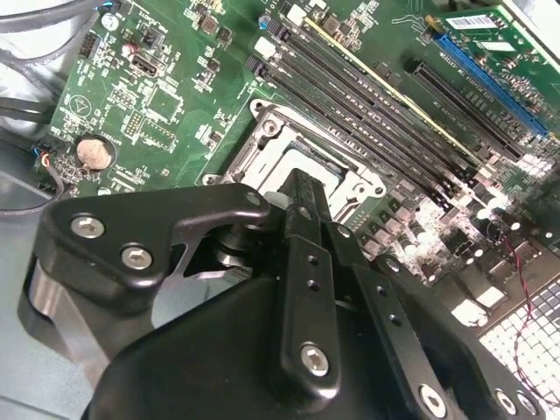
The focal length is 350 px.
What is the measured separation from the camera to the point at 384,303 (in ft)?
0.285

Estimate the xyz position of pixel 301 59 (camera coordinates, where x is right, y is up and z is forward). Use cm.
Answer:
(1.3, 8.2, 19.0)

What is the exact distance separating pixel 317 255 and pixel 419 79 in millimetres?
147

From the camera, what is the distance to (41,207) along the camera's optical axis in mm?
201

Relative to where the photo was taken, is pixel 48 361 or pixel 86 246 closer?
pixel 86 246

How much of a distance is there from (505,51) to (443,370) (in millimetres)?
133

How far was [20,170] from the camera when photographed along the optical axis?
222 mm

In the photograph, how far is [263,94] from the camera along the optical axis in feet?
0.663

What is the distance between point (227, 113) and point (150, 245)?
0.147 metres

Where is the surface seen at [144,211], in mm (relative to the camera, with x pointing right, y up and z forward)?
(-32, -1, 83)

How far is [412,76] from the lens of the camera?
197 mm

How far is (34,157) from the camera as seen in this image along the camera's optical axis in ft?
0.759

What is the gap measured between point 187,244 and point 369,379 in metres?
0.055

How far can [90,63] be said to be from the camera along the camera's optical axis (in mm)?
193

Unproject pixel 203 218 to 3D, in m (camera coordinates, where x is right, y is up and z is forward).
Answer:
(-0.020, -0.003, 0.092)

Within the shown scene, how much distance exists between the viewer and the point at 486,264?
250mm

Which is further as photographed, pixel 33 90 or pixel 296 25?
pixel 33 90

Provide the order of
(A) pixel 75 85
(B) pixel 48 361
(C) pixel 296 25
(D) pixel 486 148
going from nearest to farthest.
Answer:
(C) pixel 296 25, (A) pixel 75 85, (D) pixel 486 148, (B) pixel 48 361

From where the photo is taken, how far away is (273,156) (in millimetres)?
211

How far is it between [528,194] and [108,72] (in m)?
0.280

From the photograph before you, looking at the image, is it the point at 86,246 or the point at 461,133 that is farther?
the point at 461,133

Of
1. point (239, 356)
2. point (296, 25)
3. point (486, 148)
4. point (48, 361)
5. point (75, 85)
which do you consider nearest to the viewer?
point (239, 356)

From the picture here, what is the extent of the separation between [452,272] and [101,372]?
0.858 feet
